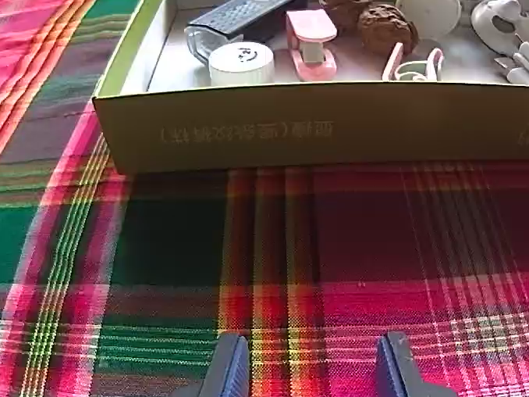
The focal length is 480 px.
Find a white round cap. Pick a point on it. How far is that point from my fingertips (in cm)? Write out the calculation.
Where the fingertips would meet: pixel (309, 348), depth ≈ 13.1 cm
White round cap: pixel (236, 64), depth ≈ 18.1 cm
Forward = object depth − fingertip depth = 18.1 − 13.1 = 5.0 cm
Right of the fingertips ≈ -2.9 cm
Down from the fingertips ≈ -9.7 cm
Distance = √(forward² + right² + down²) = √(5.0² + (-2.9)² + (-9.7)²) = 11.3 cm
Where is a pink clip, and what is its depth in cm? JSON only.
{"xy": [310, 29], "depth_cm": 19.1}
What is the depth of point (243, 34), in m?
0.20
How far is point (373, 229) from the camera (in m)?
0.15
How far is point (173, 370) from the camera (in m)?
0.12
